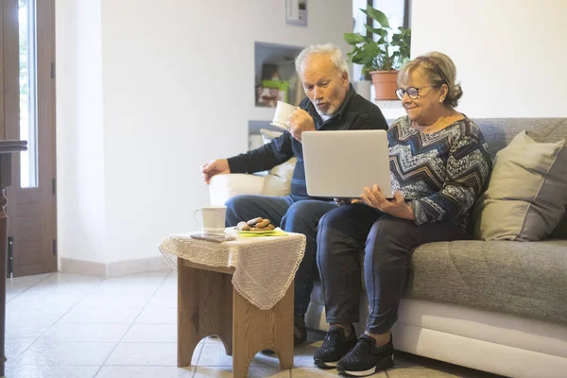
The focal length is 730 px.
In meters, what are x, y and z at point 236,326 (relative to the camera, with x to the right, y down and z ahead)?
(-0.14, 0.43, 2.26)

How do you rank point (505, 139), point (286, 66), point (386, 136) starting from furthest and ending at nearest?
point (286, 66), point (505, 139), point (386, 136)

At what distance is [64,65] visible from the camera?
14.0 feet

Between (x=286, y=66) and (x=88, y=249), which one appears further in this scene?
(x=286, y=66)

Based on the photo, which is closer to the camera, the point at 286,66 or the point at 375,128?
the point at 375,128

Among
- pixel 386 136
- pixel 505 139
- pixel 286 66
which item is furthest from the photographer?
pixel 286 66

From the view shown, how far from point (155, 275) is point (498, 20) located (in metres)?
2.32

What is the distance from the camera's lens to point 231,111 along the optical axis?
4.66 meters

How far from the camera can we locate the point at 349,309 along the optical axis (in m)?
2.49

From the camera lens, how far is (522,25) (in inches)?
130

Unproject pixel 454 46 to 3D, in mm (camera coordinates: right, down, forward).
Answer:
(832, -693, 3557)

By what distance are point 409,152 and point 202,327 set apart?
3.07ft

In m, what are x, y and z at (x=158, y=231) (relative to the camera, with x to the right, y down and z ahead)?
(-0.75, 0.25, 4.39)

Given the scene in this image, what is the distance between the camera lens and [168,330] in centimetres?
297

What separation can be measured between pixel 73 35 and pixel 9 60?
410 mm

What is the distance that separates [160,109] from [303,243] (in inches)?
86.1

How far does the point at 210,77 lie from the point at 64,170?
105cm

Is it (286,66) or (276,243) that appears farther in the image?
(286,66)

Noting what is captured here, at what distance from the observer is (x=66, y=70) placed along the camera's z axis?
4262 mm

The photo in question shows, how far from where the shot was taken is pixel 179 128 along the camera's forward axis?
175 inches

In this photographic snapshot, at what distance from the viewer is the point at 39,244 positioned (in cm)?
424

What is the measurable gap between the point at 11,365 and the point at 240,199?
1.04 m

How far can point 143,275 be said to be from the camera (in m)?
4.23
